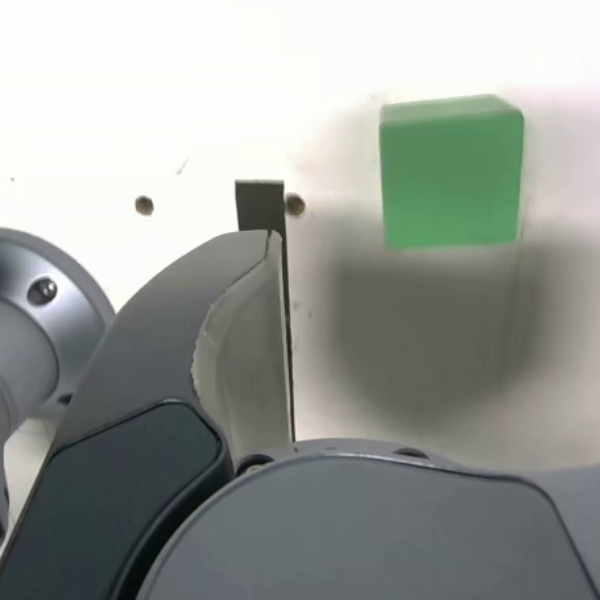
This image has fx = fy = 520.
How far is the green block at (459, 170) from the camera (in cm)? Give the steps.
Real size ≈ 3.9 cm
Edge pixels: (382, 174), (520, 168)
Size in the image = √((520 − 382)² + (174 − 168)²) = 138 px
Depth = focal length × real size ÷ size in the image = 520 × 3.9 ÷ 138 = 14.7 cm
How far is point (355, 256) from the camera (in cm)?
21.1
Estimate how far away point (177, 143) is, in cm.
20.4
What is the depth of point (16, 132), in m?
0.21
